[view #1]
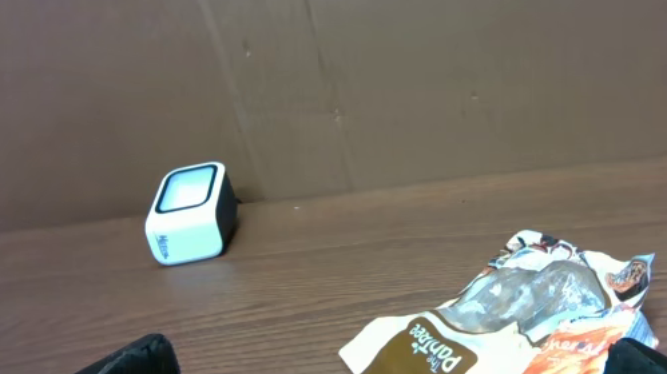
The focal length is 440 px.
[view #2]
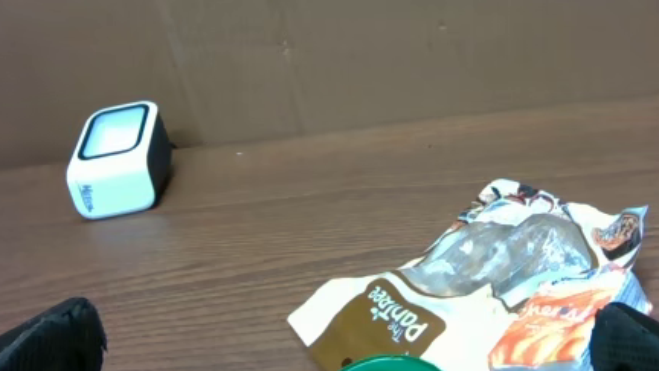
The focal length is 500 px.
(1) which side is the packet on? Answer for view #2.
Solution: right
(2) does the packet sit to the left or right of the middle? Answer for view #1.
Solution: right
